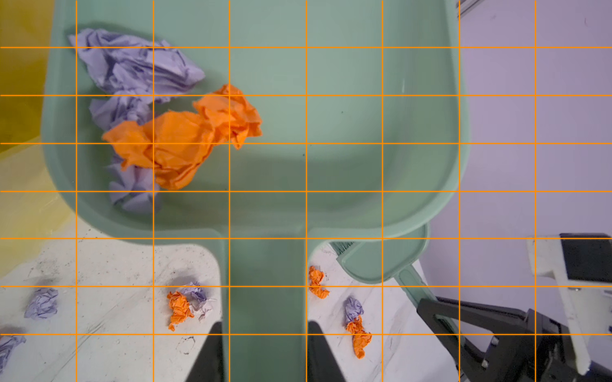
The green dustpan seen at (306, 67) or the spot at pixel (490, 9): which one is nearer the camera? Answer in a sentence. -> Of the green dustpan seen at (306, 67) and the spot at pixel (490, 9), the camera is closer to the green dustpan seen at (306, 67).
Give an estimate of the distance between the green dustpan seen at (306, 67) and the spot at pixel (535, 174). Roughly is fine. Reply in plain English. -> Straight-line distance, the green dustpan seen at (306, 67) to the spot at pixel (535, 174): 0.64 m.
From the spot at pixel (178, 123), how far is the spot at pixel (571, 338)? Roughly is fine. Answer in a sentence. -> The spot at pixel (178, 123) and the spot at pixel (571, 338) are 0.32 m apart.
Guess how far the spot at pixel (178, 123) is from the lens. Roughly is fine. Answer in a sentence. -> From the lens, the spot at pixel (178, 123) is about 0.10 m away.
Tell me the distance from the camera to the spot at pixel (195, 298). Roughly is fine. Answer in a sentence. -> The distance between the lens and the spot at pixel (195, 298) is 0.37 m.
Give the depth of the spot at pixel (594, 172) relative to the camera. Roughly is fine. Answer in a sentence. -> As far as I can tell, the spot at pixel (594, 172) is 0.54 m from the camera.
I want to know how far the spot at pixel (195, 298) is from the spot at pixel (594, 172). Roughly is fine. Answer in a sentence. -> The spot at pixel (195, 298) and the spot at pixel (594, 172) are 0.68 m apart.
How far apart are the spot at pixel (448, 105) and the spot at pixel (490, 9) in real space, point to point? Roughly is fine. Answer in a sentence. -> Measured point to point, the spot at pixel (448, 105) and the spot at pixel (490, 9) are 0.68 m apart.
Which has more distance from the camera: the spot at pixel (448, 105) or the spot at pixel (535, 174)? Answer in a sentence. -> Given the spot at pixel (535, 174) and the spot at pixel (448, 105), the farther one from the lens is the spot at pixel (535, 174).
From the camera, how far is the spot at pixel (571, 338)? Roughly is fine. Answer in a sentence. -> The range from the camera to the spot at pixel (571, 338) is 0.25 m.
